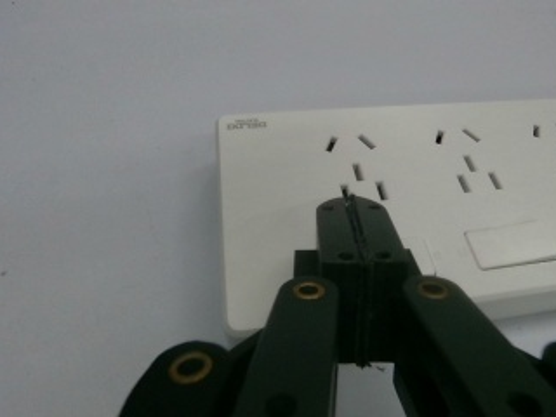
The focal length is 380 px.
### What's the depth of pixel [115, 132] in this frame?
17.7 centimeters

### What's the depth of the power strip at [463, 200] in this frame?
12.9 centimeters

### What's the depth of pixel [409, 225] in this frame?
12.3 centimeters

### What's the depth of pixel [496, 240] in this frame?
12.0 centimeters

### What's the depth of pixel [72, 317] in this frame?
13.0 centimeters

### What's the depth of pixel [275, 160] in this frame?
13.8 centimeters

